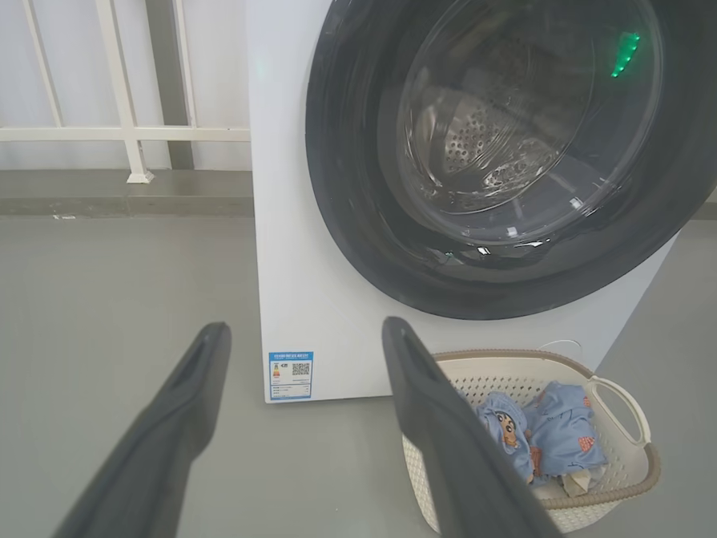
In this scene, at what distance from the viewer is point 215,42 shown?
1133 millimetres

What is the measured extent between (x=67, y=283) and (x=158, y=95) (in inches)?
25.53

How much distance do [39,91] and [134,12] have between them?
1.181 ft

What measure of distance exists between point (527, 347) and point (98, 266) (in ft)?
3.18

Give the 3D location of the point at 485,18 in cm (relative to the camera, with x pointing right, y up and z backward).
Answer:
(12.6, 25.0, -41.3)

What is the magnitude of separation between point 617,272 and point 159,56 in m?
1.25

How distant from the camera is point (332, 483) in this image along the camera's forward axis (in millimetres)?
542

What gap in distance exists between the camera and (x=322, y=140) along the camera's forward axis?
393mm

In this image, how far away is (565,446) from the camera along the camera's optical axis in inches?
20.97

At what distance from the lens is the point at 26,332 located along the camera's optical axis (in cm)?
70.6

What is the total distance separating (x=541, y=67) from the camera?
46.6cm

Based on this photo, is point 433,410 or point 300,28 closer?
point 433,410

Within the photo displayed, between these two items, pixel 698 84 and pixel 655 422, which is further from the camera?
pixel 655 422

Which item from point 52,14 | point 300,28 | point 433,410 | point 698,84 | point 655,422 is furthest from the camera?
point 52,14

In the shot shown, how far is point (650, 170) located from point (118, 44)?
1.22m

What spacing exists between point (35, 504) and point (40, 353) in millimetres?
313

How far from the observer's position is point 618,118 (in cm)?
50.5

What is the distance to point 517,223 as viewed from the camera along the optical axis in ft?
1.81

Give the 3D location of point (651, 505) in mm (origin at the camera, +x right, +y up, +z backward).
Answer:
(430, -347, -586)

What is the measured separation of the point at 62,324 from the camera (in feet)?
2.42

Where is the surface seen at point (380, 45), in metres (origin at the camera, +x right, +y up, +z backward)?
(0.020, 0.202, -0.366)

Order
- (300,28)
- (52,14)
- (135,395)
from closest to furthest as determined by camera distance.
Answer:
1. (300,28)
2. (135,395)
3. (52,14)

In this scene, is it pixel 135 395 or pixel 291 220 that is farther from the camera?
pixel 135 395
